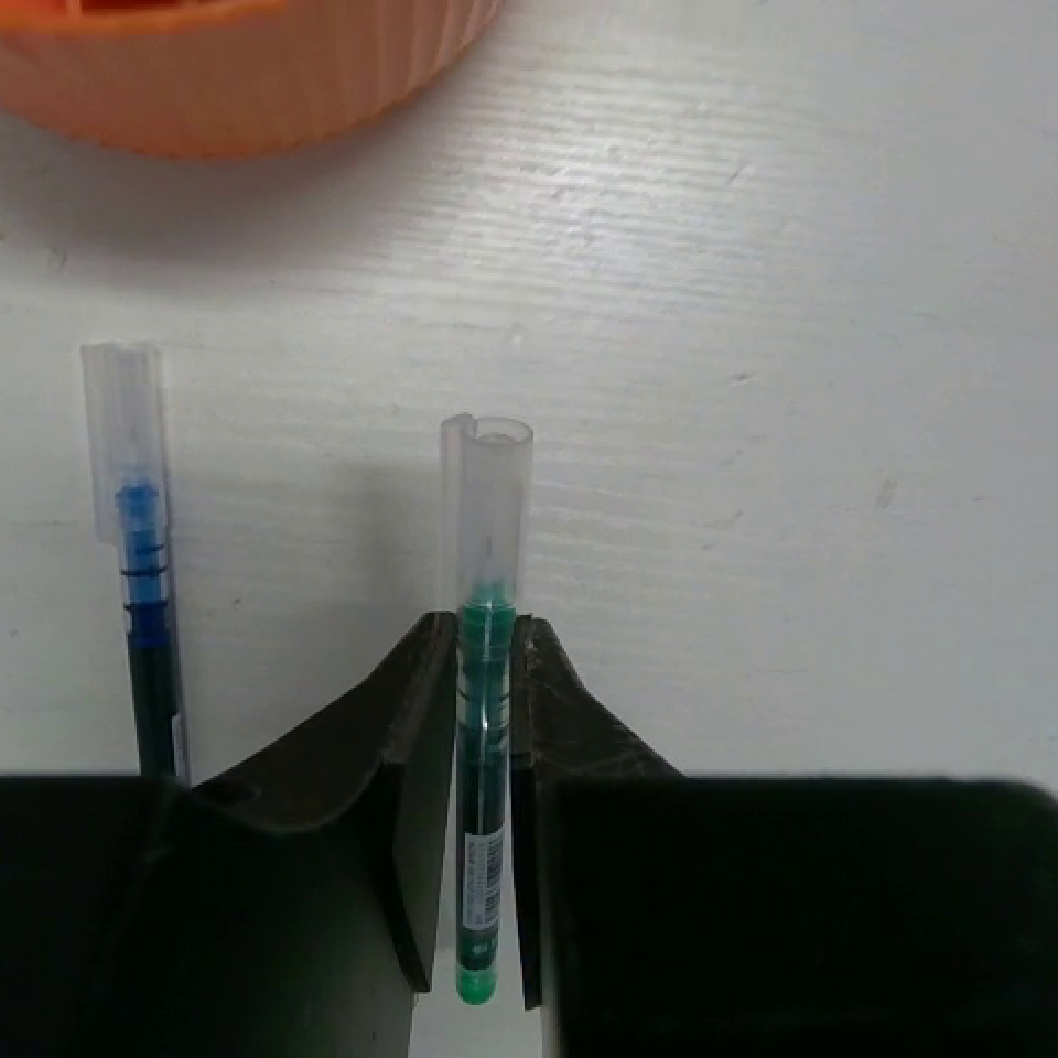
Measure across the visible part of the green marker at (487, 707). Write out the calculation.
Actual size ≈ 12.3 cm
Opposite edges: (487, 419), (487, 999)
Size in pixels = 999 − 419 = 580 px
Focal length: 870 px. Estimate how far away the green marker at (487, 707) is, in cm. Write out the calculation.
Depth = focal length × actual size / size in pixels = 870 × 12.3 / 580 = 18.4 cm
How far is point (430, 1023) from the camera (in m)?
0.23
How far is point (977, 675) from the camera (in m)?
0.23
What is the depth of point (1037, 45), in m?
0.20
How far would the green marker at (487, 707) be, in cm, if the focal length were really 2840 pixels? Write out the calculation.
Depth = focal length × actual size / size in pixels = 2840 × 12.3 / 580 = 60.2 cm
